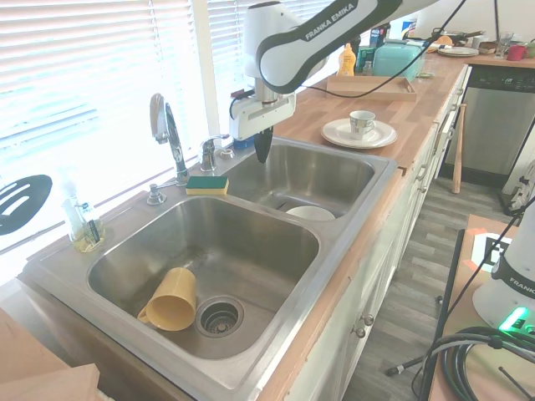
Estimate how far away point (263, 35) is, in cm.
62.8
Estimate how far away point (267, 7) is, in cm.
60.8
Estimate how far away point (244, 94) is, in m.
0.690
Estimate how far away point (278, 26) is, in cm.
62.5
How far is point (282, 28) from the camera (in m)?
0.627
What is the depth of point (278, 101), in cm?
76.6
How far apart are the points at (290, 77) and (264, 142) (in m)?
0.253
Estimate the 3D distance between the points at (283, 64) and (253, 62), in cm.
14.0
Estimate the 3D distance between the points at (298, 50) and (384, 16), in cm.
13.4
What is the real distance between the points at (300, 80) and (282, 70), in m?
0.035
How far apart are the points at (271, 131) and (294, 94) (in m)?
0.102
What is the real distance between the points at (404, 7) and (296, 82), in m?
0.190
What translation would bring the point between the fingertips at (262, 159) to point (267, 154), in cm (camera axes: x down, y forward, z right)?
-1.3, -1.3, 1.3
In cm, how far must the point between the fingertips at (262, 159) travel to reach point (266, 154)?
2.3
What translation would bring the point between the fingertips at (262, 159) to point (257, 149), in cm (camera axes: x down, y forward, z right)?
-2.3, -2.8, -1.2
